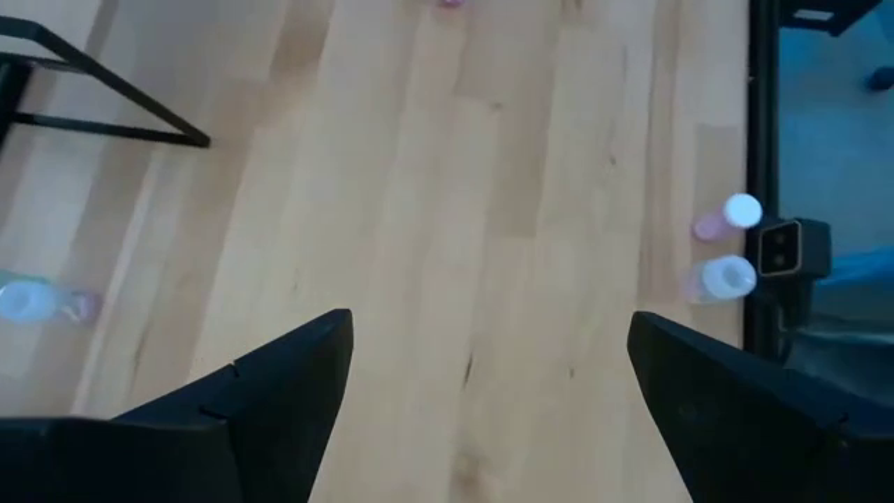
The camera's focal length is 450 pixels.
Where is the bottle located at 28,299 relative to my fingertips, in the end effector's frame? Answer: Left by 33.8 cm; down by 9.5 cm; forward by 21.5 cm
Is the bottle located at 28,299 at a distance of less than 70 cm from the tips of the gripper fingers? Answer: Yes
